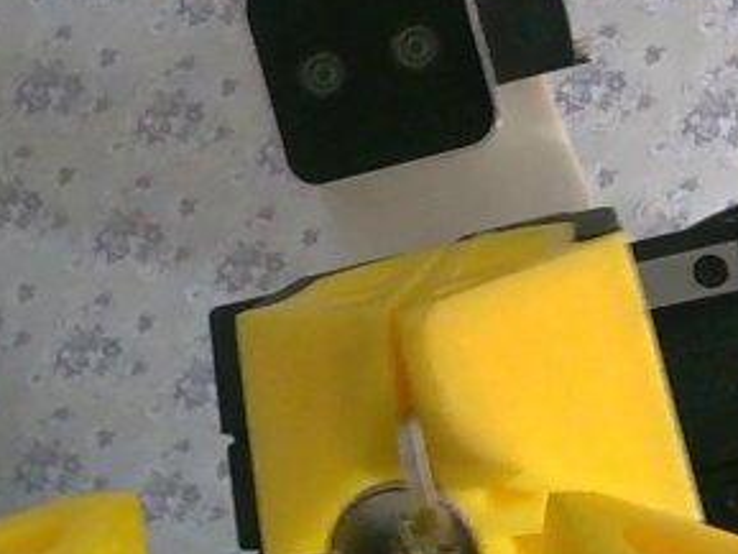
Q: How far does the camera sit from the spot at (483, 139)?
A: I'd estimate 18.7 cm.
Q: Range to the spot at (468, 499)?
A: I'd say 10.2 cm.
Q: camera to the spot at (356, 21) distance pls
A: It's 18.4 cm away.
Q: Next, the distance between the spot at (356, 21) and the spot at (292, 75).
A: Estimated: 1.6 cm.
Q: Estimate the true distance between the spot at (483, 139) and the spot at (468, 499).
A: I'd say 9.8 cm.
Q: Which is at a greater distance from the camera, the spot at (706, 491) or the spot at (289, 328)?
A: The spot at (706, 491) is further away.
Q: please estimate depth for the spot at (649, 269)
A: I'd estimate 17.9 cm.
